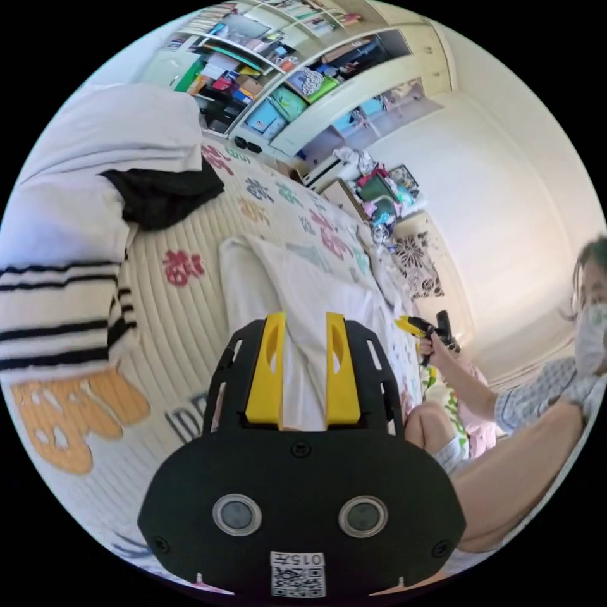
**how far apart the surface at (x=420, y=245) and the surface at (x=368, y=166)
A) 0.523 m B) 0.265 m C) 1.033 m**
C

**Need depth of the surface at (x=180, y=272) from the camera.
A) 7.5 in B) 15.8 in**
A

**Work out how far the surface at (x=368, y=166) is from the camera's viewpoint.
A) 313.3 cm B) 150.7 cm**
B

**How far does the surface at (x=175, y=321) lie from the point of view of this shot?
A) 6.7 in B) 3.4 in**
A

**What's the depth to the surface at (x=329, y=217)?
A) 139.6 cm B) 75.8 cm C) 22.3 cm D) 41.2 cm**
B

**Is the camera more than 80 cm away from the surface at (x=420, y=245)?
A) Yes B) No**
A

